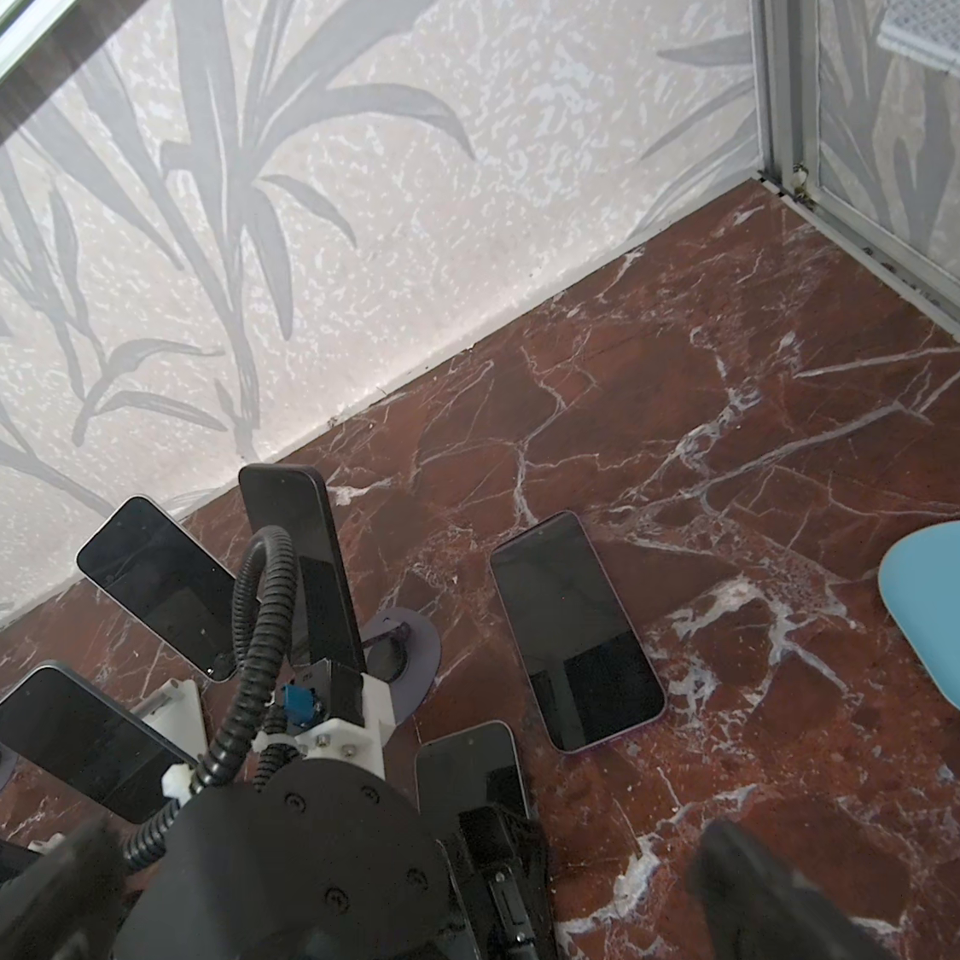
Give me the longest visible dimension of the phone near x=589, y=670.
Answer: I'd guess 14.5 cm.
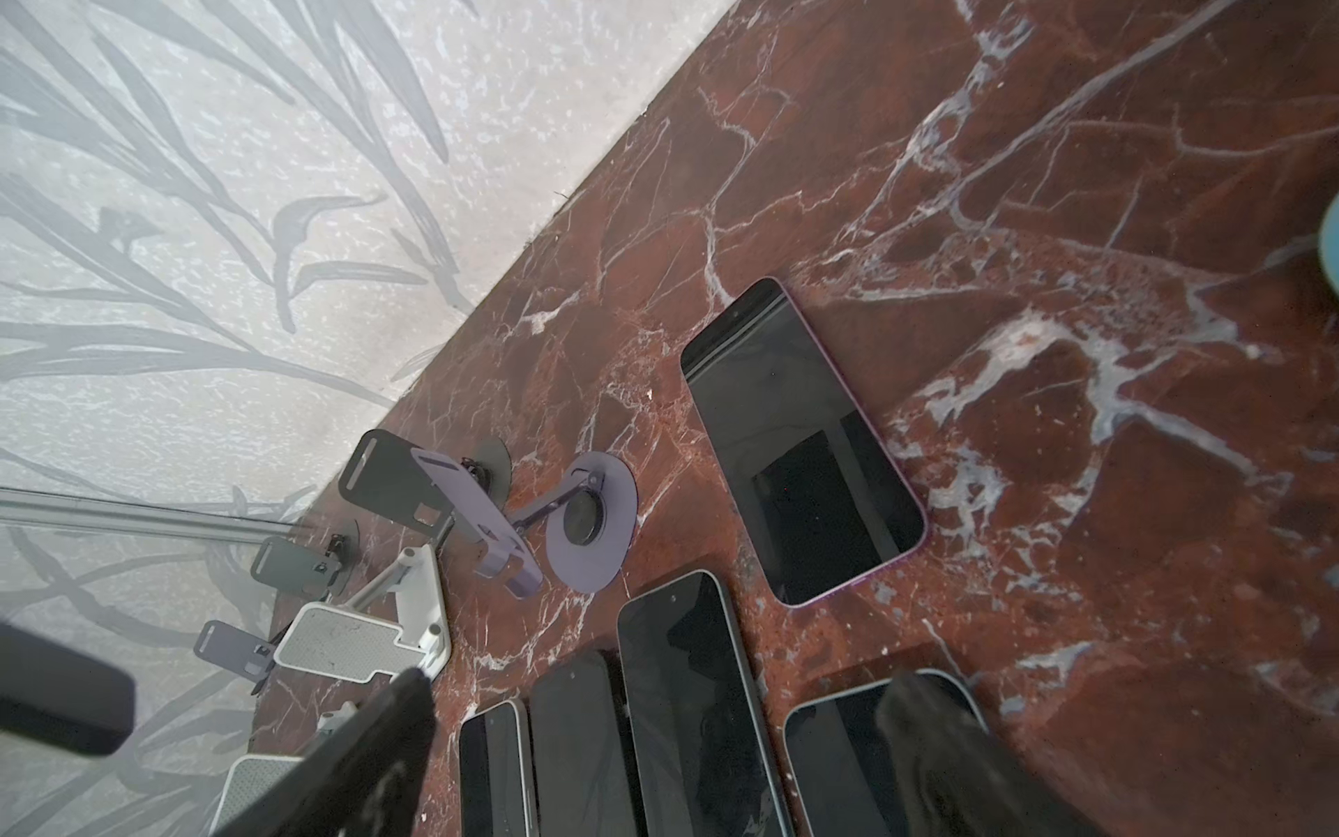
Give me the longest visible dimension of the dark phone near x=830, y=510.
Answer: I'd guess 14.4 cm.
